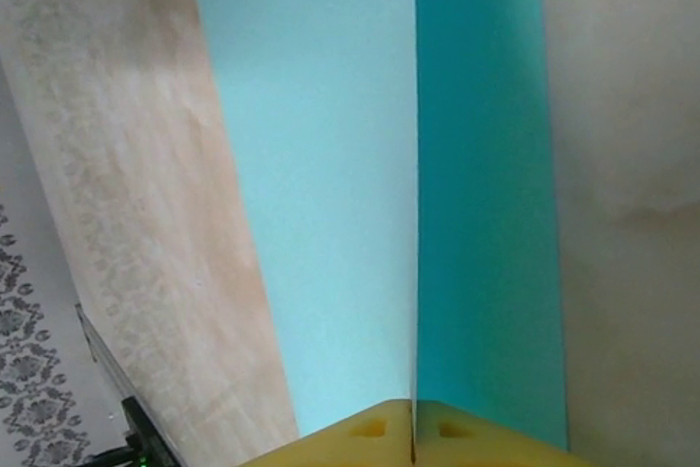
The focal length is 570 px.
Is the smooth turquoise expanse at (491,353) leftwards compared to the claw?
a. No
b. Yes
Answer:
a
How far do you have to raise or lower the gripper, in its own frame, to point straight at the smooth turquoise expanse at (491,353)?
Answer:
Up by 14 mm.
